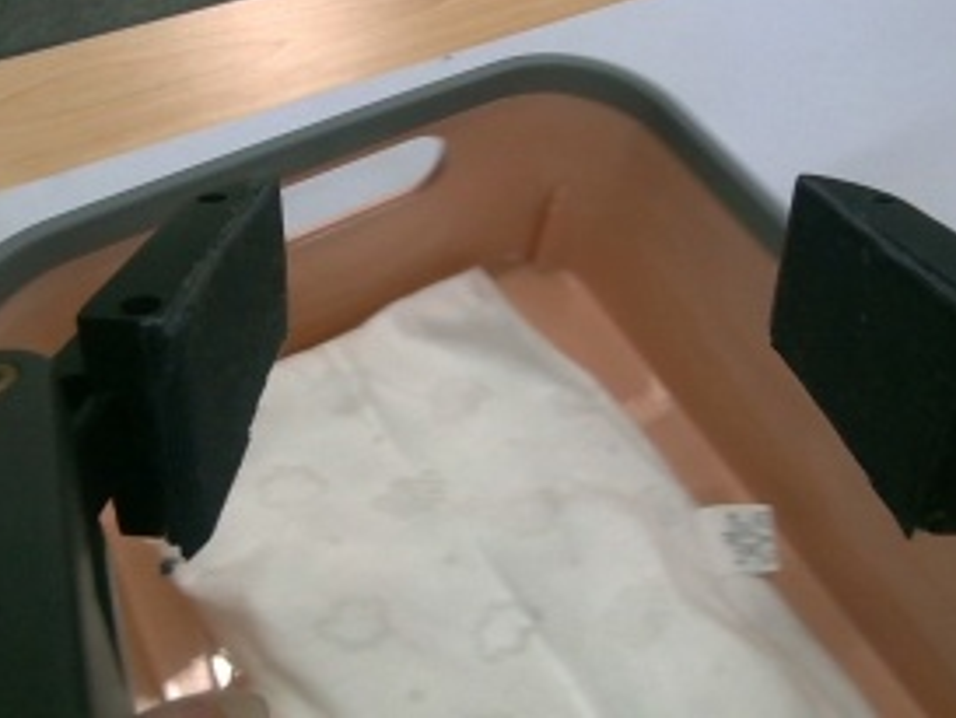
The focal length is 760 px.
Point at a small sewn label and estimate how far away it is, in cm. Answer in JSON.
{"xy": [737, 530], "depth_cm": 22.0}
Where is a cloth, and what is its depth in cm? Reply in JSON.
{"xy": [453, 569], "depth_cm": 19.4}
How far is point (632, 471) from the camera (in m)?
0.222
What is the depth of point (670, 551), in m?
0.205
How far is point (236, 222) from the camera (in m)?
0.093
